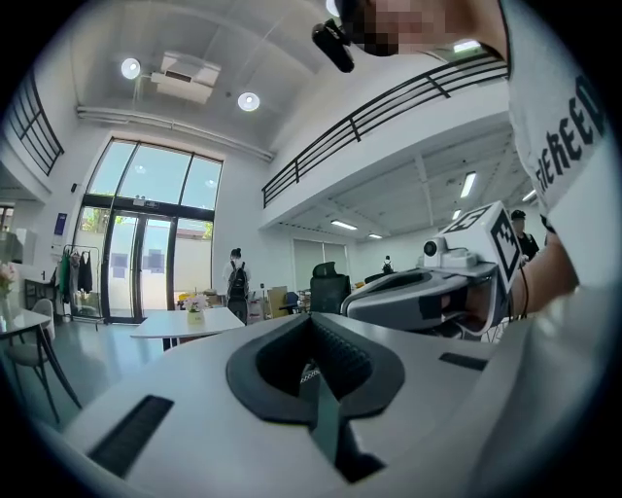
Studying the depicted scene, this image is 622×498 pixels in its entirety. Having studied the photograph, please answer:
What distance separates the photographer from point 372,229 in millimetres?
5445

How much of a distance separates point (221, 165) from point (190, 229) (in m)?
2.176

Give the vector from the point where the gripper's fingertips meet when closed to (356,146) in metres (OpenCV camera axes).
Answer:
(0.723, -1.583, 1.843)

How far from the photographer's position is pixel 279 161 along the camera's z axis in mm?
3961

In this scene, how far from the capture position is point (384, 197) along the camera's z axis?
316.0cm

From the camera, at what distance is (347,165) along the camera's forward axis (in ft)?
6.728

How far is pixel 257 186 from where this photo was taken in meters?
4.288

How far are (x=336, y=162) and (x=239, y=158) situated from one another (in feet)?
11.294

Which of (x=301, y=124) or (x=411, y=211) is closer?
(x=301, y=124)

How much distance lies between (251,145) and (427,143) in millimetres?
4428

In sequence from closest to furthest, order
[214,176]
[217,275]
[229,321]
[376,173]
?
[229,321]
[376,173]
[217,275]
[214,176]

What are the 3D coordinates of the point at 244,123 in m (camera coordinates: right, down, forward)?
(-1.945, -3.693, 3.440)

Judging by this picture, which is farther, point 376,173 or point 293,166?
point 293,166

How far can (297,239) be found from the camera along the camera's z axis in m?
5.160

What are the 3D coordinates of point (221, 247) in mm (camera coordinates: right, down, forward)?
(-2224, 61, 3384)

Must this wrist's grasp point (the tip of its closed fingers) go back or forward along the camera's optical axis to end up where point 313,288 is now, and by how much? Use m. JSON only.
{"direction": "forward", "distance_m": 1.640}

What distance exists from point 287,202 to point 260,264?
189.6 centimetres

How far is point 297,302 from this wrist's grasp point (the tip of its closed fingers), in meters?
4.619

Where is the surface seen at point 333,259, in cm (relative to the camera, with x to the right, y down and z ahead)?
(108.8, 61.4, 630.7)

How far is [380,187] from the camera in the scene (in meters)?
2.725

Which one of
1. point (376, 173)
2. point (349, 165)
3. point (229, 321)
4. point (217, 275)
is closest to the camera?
point (229, 321)

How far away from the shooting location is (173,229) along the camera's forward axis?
2.796 m

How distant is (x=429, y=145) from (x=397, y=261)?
4.969 metres

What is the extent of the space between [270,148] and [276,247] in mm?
3235

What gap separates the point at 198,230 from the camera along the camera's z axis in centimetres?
327.2

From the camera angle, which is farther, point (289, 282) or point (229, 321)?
point (289, 282)

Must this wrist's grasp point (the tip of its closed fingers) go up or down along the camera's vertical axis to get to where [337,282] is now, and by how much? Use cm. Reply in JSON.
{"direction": "down", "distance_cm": 34.7}
